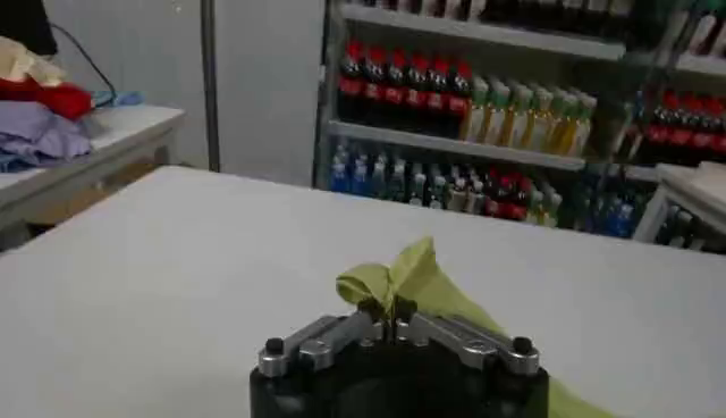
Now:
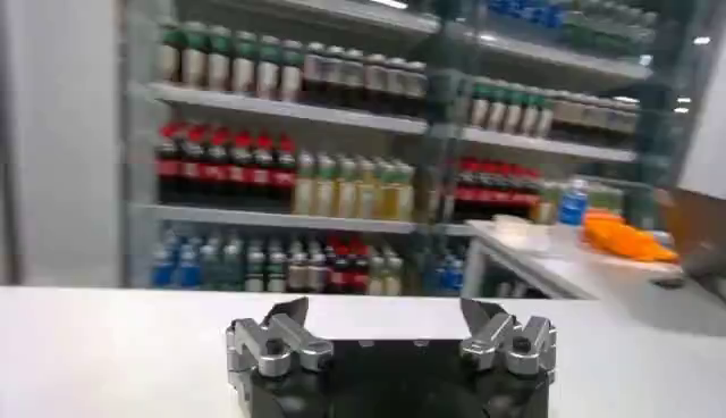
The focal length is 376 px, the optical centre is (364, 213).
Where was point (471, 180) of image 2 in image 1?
[670, 117]
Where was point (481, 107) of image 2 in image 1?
[702, 26]
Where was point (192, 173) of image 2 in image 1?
[371, 93]
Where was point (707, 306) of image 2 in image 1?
out of view
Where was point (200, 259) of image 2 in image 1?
[370, 174]
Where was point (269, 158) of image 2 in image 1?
[444, 82]
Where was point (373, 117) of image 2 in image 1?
[564, 40]
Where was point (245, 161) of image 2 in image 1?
[422, 85]
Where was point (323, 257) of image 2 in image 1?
[482, 185]
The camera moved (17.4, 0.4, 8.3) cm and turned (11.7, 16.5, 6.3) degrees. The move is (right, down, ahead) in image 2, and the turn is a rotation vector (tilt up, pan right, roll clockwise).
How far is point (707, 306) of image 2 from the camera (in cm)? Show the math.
Match in image 1: out of view, so can't triangulate
Depth by eye ≈ 76.9 cm
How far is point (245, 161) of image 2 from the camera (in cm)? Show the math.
Match in image 1: (422, 85)
Lens distortion: small
Corrected for the turn = (422, 85) rotated by (-11.7, -16.5, -6.3) degrees = (303, 167)
Parallax in x = 303 − 245 = 58 px
Pixels from centre = 303 − 364 = -61 px
Depth = (focal length × move right − pixels from centre × move ahead) / parallax = (376 × 17.4 − (-61) × 8.3) / 58 = (6542.4 − (-506.3)) / 58 = 7048.7 / 58 = 121.5 cm
